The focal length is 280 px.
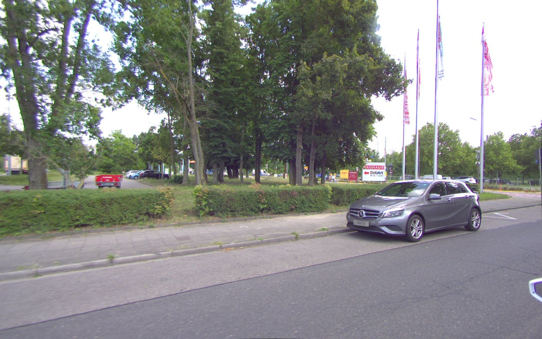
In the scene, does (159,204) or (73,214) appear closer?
(73,214)

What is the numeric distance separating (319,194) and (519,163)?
301ft

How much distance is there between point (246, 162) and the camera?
167 ft

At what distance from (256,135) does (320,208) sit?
86.4 ft

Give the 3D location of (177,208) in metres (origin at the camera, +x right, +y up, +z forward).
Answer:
(-3.23, -1.21, 9.37)

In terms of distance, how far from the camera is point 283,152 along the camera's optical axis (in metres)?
25.5

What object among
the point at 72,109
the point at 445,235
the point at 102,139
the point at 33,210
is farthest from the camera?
the point at 102,139

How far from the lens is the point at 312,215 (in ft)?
30.4

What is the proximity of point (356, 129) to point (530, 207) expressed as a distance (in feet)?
34.7

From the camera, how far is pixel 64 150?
9.59 meters

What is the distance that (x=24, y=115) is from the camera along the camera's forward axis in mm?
11554

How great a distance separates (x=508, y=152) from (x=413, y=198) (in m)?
84.6

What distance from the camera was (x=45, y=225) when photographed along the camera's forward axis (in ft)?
20.5

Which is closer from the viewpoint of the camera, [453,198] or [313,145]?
[453,198]

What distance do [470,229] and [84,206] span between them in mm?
10157

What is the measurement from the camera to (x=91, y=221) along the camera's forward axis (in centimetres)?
673

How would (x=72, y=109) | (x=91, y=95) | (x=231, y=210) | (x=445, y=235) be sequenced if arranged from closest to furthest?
(x=445, y=235) → (x=231, y=210) → (x=72, y=109) → (x=91, y=95)

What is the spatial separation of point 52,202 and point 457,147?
8313cm

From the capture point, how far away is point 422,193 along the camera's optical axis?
6.91 m

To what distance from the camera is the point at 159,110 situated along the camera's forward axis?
3199cm

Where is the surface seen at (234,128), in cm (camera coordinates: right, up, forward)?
(-525, 551, 3745)

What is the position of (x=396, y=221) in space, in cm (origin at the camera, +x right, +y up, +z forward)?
(281, -110, 633)
